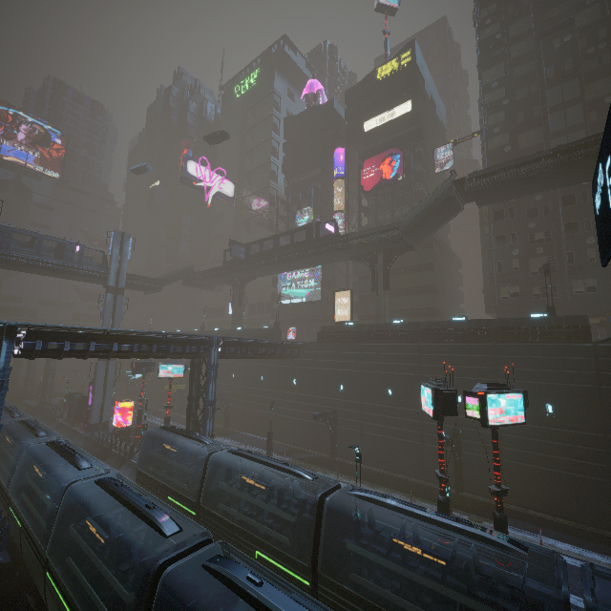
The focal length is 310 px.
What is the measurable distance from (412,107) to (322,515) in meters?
50.2

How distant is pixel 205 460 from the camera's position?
722 inches

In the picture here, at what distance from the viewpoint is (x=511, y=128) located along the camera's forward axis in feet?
115

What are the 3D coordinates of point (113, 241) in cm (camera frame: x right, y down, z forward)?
(-2688, -900, 4269)

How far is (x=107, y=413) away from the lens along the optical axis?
4044 centimetres

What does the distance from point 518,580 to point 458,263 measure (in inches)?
1861

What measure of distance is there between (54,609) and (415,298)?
3925 cm

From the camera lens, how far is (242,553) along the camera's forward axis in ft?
49.5

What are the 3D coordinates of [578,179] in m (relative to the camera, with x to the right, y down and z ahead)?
(23.59, -10.86, 26.44)

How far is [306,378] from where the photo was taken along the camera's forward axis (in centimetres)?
3622

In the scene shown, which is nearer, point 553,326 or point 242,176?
point 553,326

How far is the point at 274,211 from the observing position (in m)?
68.8

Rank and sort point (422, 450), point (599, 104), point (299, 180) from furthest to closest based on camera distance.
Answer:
point (299, 180), point (599, 104), point (422, 450)

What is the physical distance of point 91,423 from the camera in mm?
39031

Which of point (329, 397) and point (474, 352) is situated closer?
point (474, 352)

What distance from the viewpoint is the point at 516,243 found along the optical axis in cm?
3312

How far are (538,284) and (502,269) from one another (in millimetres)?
3802

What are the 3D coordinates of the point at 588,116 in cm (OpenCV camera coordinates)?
(2923, -1947, 3155)

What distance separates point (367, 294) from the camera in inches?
1811

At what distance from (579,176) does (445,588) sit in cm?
3178

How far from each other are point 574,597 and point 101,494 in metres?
22.5

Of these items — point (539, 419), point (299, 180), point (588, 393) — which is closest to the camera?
point (588, 393)

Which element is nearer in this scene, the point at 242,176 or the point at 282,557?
the point at 282,557
